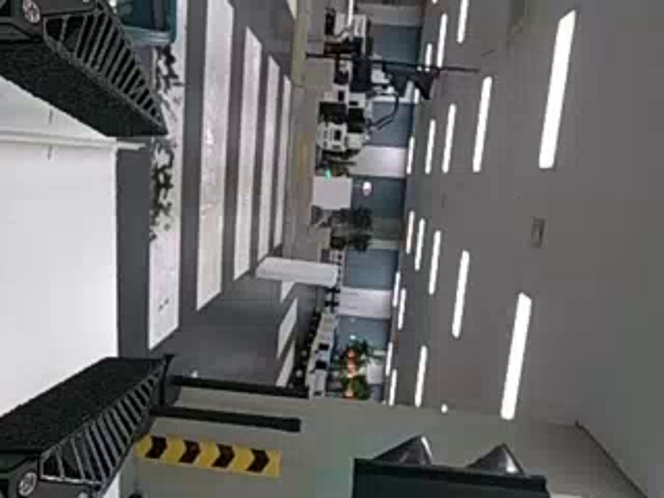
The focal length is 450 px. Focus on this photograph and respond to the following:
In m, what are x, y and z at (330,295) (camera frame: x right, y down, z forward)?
(-0.042, 1.488, 14.373)

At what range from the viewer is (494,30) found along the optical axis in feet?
19.614

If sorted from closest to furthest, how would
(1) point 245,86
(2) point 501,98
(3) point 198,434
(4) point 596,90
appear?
(3) point 198,434, (4) point 596,90, (1) point 245,86, (2) point 501,98

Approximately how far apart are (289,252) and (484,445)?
188.60 inches

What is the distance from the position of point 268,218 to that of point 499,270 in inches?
107.53

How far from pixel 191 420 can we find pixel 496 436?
1825 mm

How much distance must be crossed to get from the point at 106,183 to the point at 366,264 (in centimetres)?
1340.3

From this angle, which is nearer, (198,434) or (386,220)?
(198,434)

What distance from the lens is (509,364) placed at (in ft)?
14.349

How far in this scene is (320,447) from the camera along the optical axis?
8.391 feet

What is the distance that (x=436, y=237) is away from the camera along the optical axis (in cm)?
869.6

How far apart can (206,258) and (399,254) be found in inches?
421.49

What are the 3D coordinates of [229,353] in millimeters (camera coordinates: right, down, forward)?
(-970, 989, 4227)

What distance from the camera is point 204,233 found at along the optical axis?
324.2cm

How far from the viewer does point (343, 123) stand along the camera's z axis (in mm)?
8992

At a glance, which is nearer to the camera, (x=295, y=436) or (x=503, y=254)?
(x=295, y=436)

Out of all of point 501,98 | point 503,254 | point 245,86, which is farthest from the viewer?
point 501,98

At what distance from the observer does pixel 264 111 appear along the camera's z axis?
4.745 metres

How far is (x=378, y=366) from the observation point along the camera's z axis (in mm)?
13374

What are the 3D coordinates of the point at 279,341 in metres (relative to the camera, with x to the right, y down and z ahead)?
(-0.839, 1.461, 7.108)

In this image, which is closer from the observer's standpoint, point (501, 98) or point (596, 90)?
point (596, 90)

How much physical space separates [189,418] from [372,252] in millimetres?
11659

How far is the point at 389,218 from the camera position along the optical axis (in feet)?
44.374
